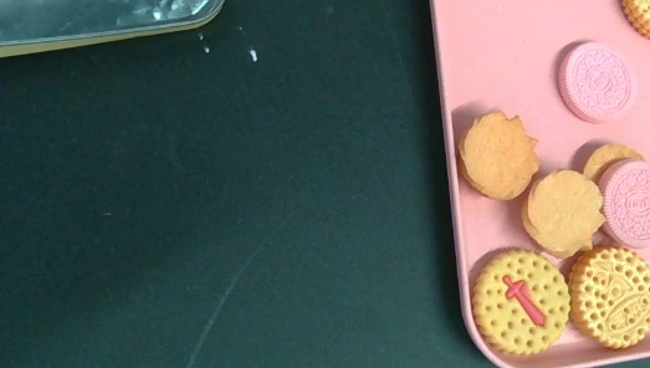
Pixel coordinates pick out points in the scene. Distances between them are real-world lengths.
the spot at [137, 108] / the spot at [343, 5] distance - 0.106 m
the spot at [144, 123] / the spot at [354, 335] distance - 0.130 m
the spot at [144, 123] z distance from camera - 0.246 m
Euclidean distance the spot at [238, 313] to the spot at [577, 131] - 0.187 m
